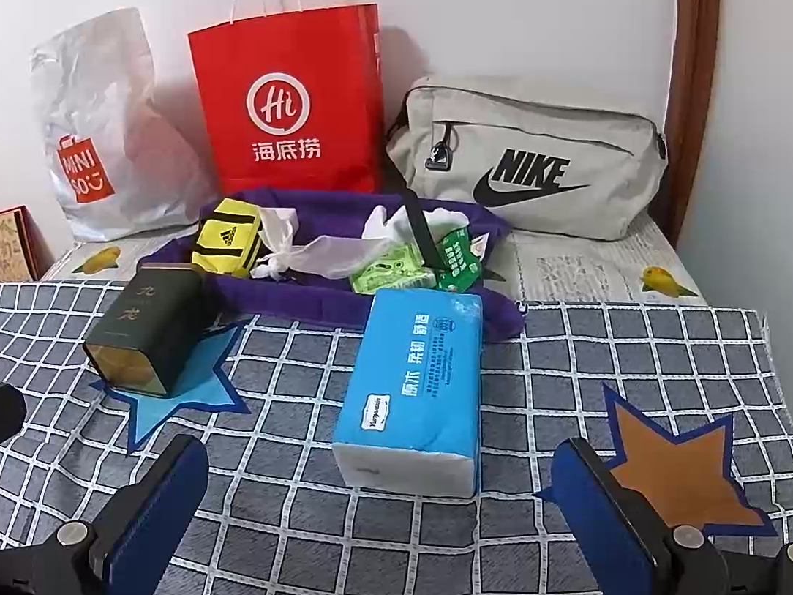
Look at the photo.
- As seen in the photo, which lies farther from the camera: the purple cloth tray or the grey Nike bag near (551, 162)?
- The grey Nike bag is more distant.
- Am I right that the blue tissue pack is wider than 4.6 inches? True or false?
- false
- Give me the depth of the white Miniso bag near (124, 173). Report lengths in inches. A rough figure will do.
- Around 20 inches.
